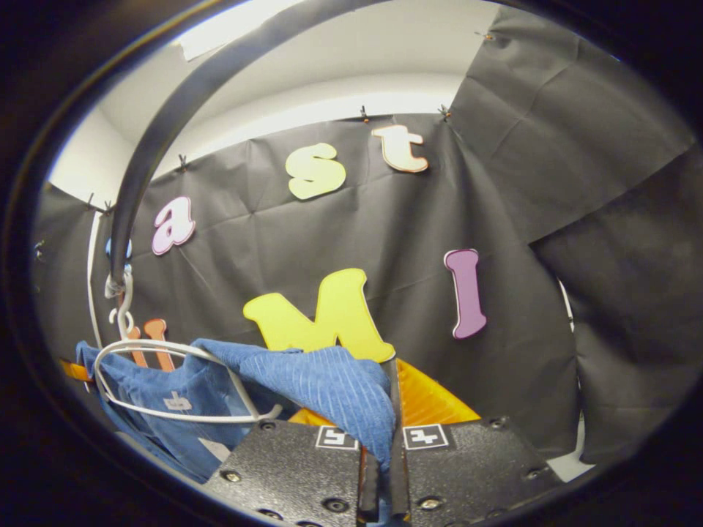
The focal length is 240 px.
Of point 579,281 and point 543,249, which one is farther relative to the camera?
point 543,249

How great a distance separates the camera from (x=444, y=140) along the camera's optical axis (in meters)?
0.850

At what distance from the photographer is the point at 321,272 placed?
663 millimetres

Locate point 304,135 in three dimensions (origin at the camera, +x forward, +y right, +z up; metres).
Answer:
(0.843, -0.217, 0.607)

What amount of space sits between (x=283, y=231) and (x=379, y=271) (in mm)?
320

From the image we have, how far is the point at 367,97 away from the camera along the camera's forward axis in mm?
1556

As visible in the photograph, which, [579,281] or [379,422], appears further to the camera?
[579,281]

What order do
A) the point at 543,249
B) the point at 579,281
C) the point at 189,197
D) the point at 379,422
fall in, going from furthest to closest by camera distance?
the point at 189,197
the point at 543,249
the point at 579,281
the point at 379,422

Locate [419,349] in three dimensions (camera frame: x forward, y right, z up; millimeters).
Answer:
(606, 189, -278)

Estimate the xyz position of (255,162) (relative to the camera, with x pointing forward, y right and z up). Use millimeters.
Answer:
(789, -386, 446)

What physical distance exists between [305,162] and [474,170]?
0.653 metres

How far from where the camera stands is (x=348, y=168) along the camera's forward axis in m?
0.781

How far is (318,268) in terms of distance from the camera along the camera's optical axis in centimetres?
66.6

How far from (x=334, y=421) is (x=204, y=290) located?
70.4cm

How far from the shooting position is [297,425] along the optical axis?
2.62 inches

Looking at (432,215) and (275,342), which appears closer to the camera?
(275,342)

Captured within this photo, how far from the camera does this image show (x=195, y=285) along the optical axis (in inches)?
24.49

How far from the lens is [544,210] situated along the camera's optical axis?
513mm

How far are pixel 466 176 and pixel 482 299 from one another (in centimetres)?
53.5

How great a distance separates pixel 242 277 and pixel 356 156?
2.037 ft

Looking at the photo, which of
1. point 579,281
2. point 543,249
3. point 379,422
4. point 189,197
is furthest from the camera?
point 189,197

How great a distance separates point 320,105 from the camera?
1544 millimetres

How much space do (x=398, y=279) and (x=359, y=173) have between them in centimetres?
44.5
